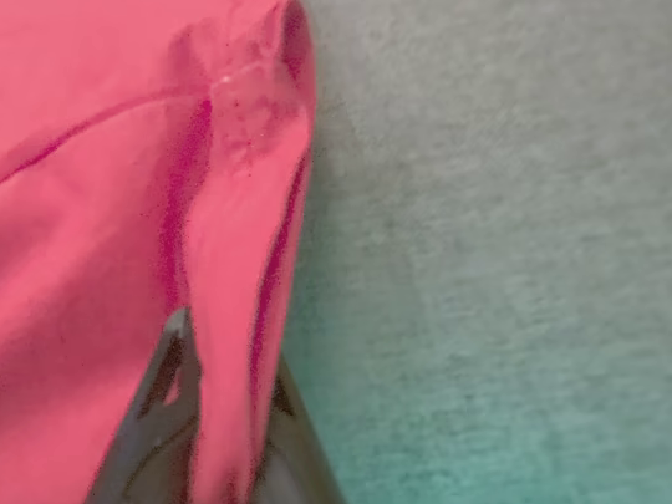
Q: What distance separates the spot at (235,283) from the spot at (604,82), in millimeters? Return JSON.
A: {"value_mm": 92}
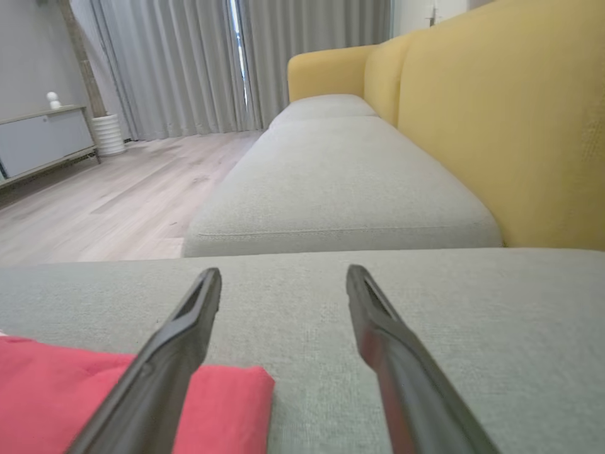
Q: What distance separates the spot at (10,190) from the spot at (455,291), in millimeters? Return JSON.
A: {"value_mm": 3031}
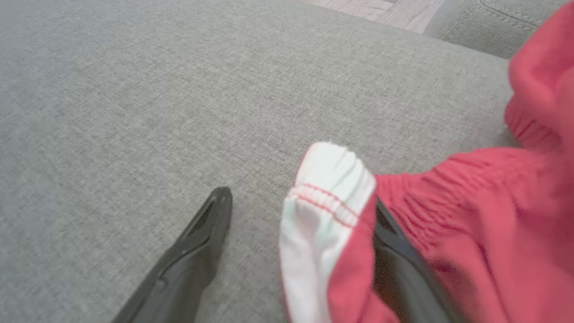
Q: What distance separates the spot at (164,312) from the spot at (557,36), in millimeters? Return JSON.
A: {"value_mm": 147}
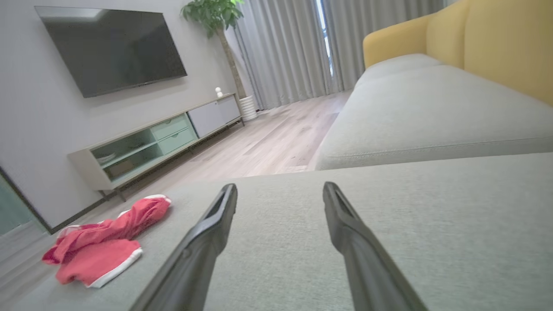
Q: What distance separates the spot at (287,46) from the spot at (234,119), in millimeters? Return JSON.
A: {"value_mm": 1543}
